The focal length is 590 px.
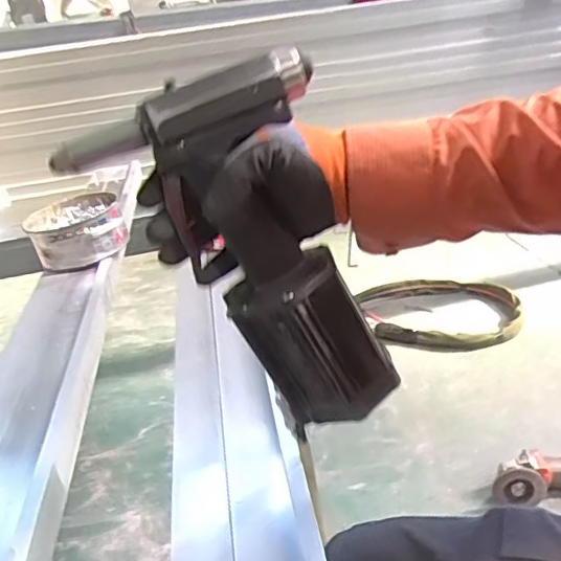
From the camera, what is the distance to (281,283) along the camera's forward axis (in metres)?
0.431

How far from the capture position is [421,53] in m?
2.474

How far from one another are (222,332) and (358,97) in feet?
6.453

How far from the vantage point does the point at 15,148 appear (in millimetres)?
2608

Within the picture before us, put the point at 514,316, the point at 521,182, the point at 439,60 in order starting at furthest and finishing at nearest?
the point at 439,60 → the point at 514,316 → the point at 521,182

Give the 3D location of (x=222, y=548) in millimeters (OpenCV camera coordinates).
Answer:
(-47, 217, 475)

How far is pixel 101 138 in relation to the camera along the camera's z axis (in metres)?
2.660

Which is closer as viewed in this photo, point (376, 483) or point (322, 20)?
point (376, 483)

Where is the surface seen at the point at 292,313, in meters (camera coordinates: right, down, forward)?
(0.009, 0.024, 0.427)

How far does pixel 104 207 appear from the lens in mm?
1098

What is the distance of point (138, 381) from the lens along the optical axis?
5.760 ft

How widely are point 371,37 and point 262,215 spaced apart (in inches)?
85.42

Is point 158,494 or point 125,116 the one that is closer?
point 158,494

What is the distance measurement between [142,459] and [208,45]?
1769mm

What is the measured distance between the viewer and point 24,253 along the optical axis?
1.477 m

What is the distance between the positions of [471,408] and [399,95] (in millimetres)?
1455

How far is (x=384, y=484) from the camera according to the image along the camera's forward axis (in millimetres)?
1301

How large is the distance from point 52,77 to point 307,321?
8.174ft

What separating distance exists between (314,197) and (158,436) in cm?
123.6

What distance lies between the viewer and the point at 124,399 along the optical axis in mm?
1675

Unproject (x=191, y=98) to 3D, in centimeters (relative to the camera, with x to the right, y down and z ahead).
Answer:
(-5.8, -11.8, 38.1)

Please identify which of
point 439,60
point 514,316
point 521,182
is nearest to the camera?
point 521,182

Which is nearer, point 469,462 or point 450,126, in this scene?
point 450,126
